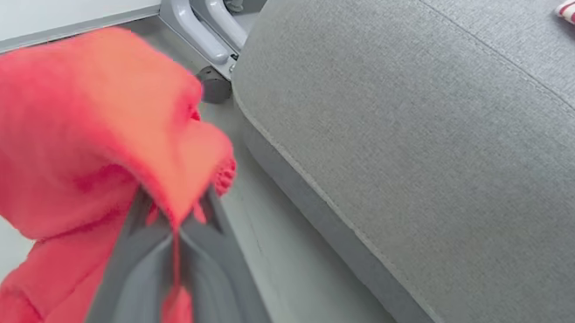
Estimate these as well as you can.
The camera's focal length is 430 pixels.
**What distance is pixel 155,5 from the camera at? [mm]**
668mm

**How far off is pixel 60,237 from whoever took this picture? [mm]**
109mm

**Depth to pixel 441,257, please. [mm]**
426mm

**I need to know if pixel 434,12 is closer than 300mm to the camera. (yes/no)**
no

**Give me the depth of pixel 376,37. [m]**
0.405m

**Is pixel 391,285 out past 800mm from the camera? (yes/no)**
no

